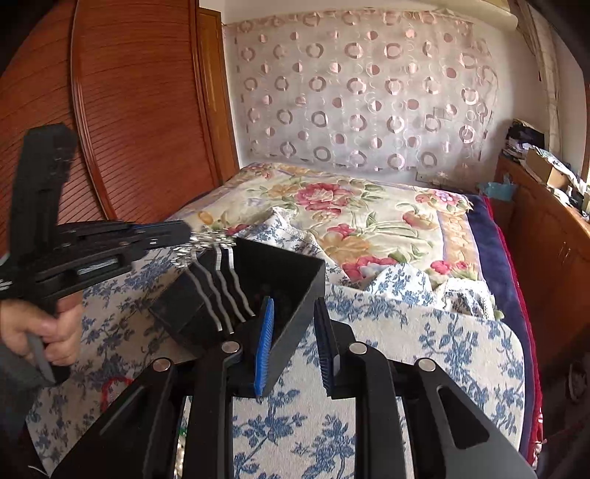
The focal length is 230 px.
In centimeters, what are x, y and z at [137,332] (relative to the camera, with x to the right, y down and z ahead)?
(-19.3, 10.4, 21.7)

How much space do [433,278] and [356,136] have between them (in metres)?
1.509

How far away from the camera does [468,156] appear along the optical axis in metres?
1.318

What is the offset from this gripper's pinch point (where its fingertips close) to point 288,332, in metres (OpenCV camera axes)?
(-0.005, 0.028, 0.035)

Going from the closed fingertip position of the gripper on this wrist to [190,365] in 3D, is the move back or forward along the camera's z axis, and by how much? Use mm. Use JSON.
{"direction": "back", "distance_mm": 59}

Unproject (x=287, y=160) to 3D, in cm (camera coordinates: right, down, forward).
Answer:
(-6.1, -84.3, 206.3)

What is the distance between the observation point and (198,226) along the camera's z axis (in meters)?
0.830

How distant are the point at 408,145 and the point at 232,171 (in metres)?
1.675

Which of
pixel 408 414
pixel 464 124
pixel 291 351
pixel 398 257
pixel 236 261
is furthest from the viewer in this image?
pixel 464 124

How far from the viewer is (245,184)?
3.778ft

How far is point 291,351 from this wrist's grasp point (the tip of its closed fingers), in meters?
0.080

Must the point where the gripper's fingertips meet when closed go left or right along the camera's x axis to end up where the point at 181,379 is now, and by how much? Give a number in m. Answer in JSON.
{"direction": "left", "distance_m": 0.041}

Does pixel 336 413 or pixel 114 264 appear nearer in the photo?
pixel 114 264

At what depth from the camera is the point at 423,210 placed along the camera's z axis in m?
0.909

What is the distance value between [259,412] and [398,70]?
199.8 cm

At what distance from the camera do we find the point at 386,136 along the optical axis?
1586 mm

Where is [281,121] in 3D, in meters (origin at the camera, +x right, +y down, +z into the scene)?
(-0.115, -1.153, 1.837)

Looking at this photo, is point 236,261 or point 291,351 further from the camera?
point 236,261

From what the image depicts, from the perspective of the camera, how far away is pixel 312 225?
2.874ft

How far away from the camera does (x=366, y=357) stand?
0.073m

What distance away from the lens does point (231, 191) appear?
1.084 m

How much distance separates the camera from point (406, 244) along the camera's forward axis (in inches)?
29.05

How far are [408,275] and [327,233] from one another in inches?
14.26

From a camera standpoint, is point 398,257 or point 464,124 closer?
point 398,257

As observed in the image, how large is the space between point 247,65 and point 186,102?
1.135m

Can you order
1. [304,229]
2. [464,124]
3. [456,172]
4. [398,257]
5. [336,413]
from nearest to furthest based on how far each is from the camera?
[336,413]
[398,257]
[304,229]
[464,124]
[456,172]

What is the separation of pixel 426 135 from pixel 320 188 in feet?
3.700
